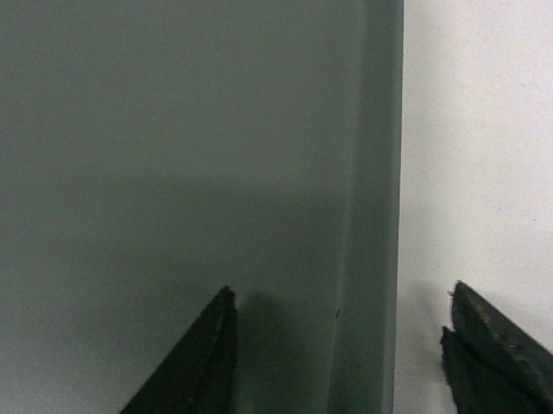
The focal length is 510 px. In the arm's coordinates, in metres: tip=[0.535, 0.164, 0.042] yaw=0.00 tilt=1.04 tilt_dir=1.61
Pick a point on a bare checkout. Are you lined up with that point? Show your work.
Bare checkout: pixel (546, 65)
Where the gripper would land if lowered straight down: (335, 305)
Gap right in the picture ~ 0.059 m
Gap up in the picture ~ 0.068 m
Picture right, in the arm's axes = (cos(yaw), sin(yaw)) = (cos(0.00), sin(0.00)) = (1.000, 0.000)
Picture up, in the arm's axes = (-sin(yaw), cos(yaw)) = (0.000, 1.000)
Move = gap right * picture right + gap up * picture up = 0.059 * (1.000, 0.000) + 0.068 * (0.000, 1.000) = (0.059, 0.068) m
Goal = tip + move = (0.535, 0.164) + (0.059, 0.068) = (0.594, 0.232) m
Length of the move = sqrt(0.059**2 + 0.068**2) = 0.090 m
Lined up (within 0.02 m)? 0.090 >= 0.02, so no
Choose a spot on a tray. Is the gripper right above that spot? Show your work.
Tray: pixel (107, 103)
Where the gripper would land if lowered straight down: (335, 305)
Gap right in the picture ~ -0.057 m
Gap up in the picture ~ 0.051 m
Picture right, in the arm's axes = (cos(yaw), sin(yaw)) = (cos(0.00), sin(0.00)) = (1.000, 0.000)
Picture up, in the arm's axes = (-sin(yaw), cos(yaw)) = (0.000, 1.000)
Move = gap right * picture right + gap up * picture up = -0.057 * (1.000, 0.000) + 0.051 * (0.000, 1.000) = (-0.057, 0.051) m
Goal = tip + move = (0.535, 0.164) + (-0.057, 0.051) = (0.478, 0.215) m
Length of the move = sqrt((-0.057)**2 + 0.051**2) = 0.076 m
Lined up (within 0.02 m)? 0.076 >= 0.02, so no
